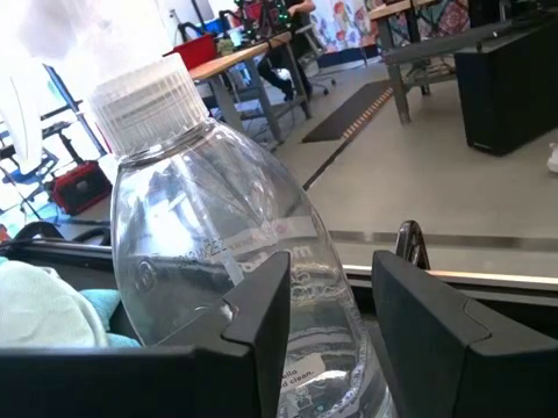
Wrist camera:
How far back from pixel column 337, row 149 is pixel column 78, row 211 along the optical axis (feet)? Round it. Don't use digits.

four feet

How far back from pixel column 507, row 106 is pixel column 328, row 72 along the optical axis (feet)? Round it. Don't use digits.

nine feet

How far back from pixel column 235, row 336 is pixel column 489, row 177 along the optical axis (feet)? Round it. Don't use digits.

six feet

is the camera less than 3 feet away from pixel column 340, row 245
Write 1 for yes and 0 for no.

0

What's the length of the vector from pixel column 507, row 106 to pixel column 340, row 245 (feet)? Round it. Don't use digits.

four feet

